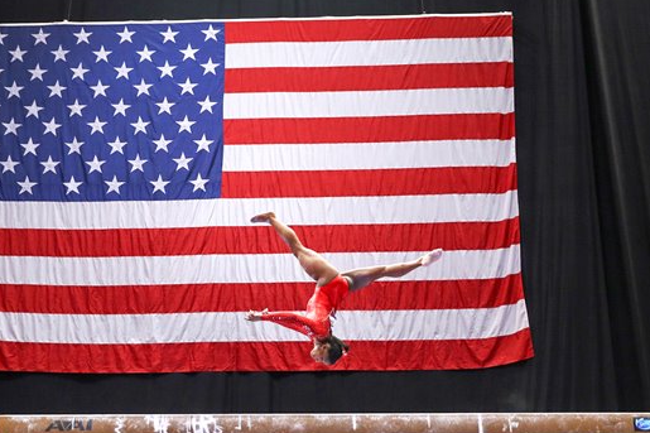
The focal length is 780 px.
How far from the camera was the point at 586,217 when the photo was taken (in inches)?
328

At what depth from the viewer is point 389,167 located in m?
8.26

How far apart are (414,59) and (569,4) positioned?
1.89 m

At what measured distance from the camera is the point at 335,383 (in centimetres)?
805

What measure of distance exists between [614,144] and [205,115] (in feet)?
14.3

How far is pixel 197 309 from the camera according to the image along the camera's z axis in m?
8.04

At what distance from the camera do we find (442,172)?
824cm

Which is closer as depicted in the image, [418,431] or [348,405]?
[418,431]

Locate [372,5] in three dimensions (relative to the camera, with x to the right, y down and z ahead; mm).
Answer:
(538, -2365, 8814)

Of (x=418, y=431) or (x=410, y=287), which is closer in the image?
(x=418, y=431)

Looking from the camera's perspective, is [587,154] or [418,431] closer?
[418,431]

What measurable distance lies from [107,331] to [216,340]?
1137 mm

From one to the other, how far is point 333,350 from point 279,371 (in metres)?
2.15

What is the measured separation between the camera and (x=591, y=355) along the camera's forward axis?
8.00 metres

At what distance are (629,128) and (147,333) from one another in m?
5.53

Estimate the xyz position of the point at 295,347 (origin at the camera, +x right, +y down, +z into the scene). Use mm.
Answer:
(-295, 1333, 7966)

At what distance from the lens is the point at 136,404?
807cm

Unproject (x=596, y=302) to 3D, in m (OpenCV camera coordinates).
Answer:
(2.79, 0.88, 8.13)

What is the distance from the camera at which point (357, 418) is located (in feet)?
18.2

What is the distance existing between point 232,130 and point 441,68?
2332 millimetres

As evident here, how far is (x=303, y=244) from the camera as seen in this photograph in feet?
26.6
